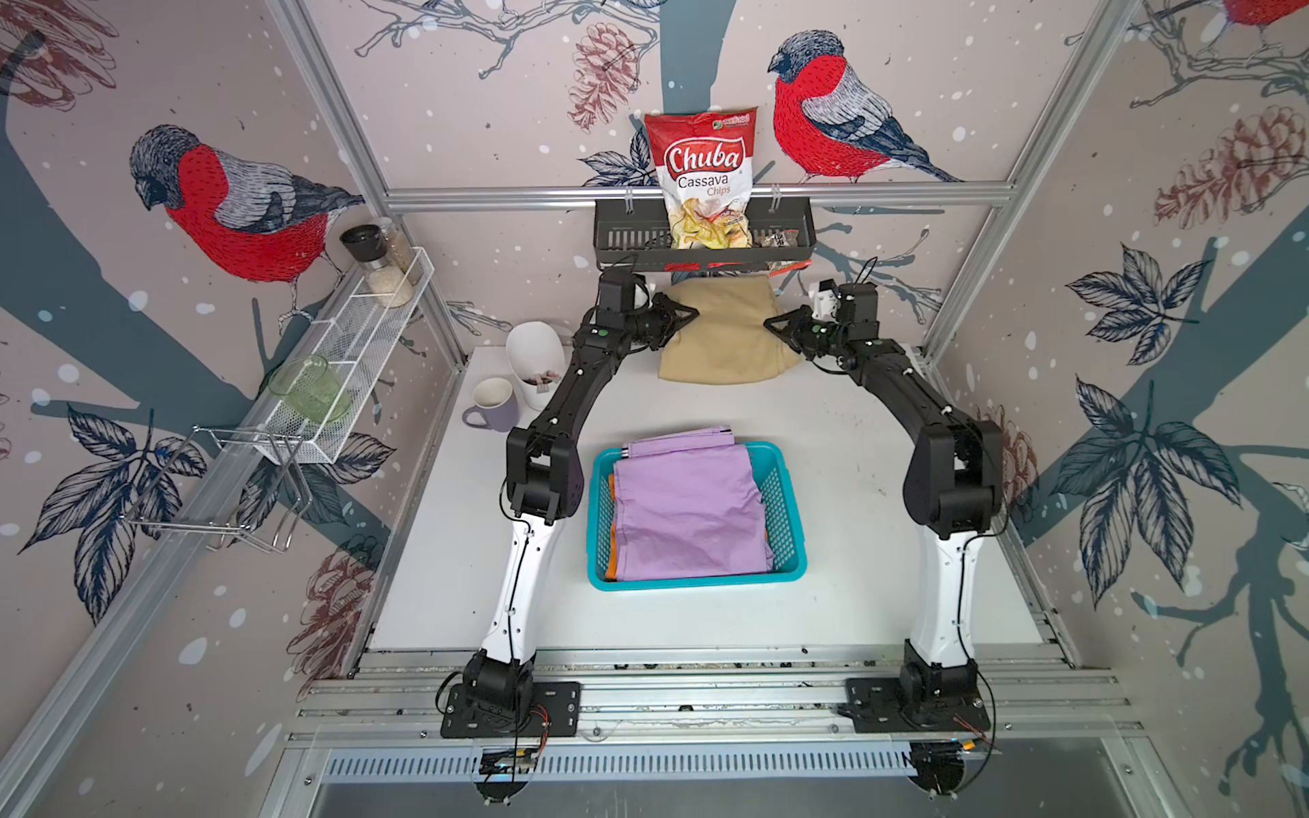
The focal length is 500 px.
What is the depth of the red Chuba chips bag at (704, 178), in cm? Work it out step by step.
Physical span ~ 15.6 cm
Opposite edges: (659, 178), (750, 178)
Span in the image = 750 - 659 = 91 px
Depth = focal length * physical span / span in the image = 500 * 15.6 / 91 = 85.7 cm
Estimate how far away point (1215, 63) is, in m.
0.611
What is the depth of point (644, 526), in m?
0.869
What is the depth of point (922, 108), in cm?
86.5
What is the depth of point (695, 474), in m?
0.892
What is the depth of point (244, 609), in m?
0.667
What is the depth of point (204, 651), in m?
0.611
